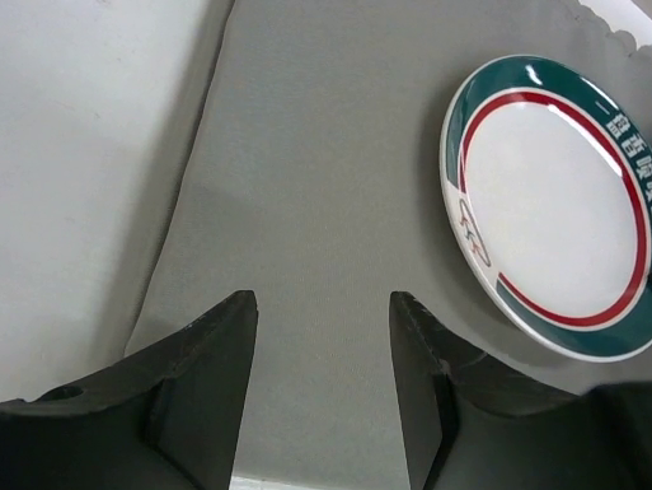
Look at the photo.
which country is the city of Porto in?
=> Portugal
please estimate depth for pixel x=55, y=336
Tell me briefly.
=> The range from the camera to pixel x=55, y=336 is 18.7 centimetres.
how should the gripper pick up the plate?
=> pinch the rim gently, keep it level
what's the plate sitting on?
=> a flat grey surface
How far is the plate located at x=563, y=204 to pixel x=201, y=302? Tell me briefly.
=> The plate located at x=563, y=204 and pixel x=201, y=302 are 25.0 centimetres apart.
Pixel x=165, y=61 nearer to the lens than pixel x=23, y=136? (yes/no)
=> No
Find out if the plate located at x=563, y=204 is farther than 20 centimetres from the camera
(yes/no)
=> Yes
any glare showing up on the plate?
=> Yes, there are bright reflections near the top of its rim.
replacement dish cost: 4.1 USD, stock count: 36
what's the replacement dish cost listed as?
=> The replacement dish cost is 4.1 USD.
